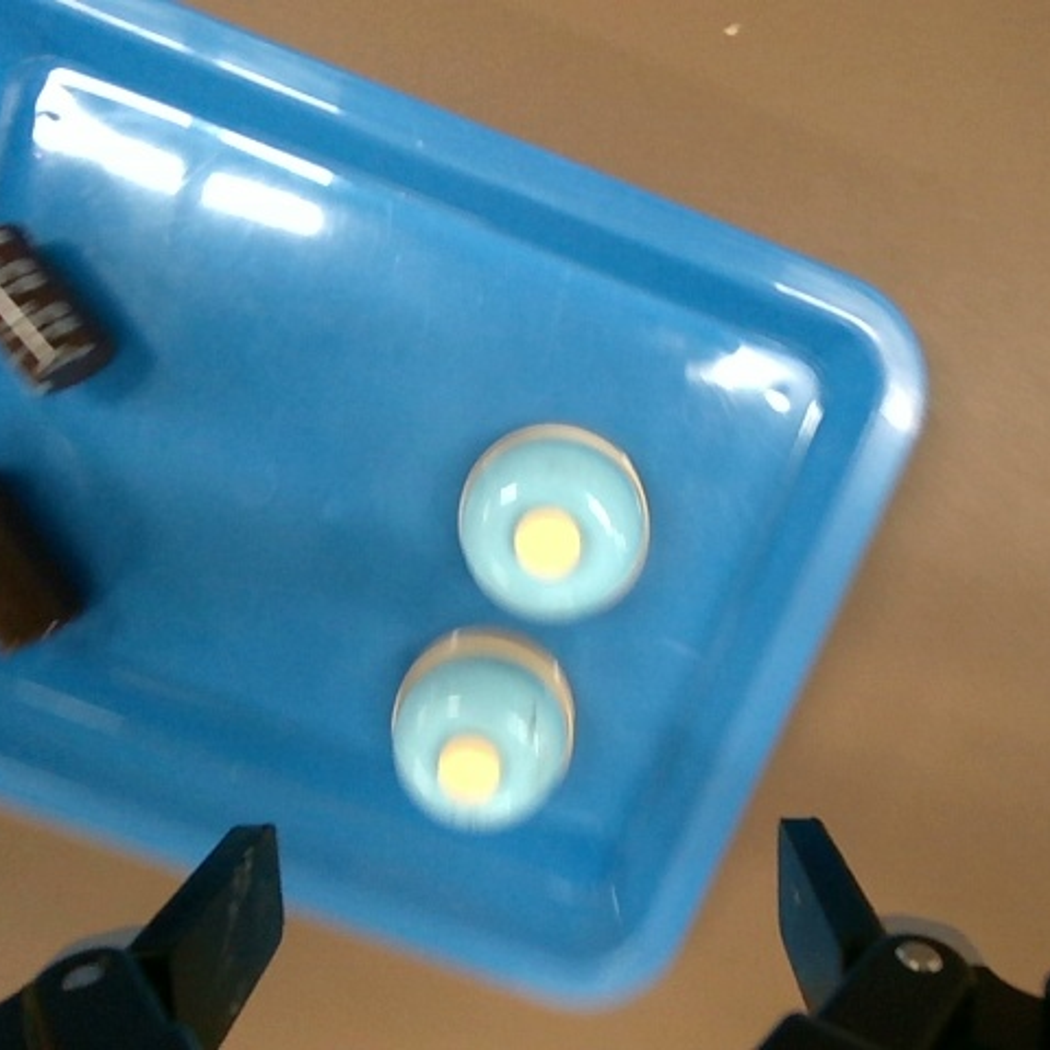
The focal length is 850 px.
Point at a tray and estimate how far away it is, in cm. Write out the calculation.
Pixel: (348, 285)
Edge pixels: (161, 857), (437, 110)
Span in pixels = sqrt((437 - 161)^2 + (857 - 110)^2) = 796 px
True span: about 26.4 cm
Depth = focal length * true span / span in pixels = 850 * 26.4 / 796 = 28.2 cm
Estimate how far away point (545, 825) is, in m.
0.32
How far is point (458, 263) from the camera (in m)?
0.28
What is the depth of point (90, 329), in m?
0.28
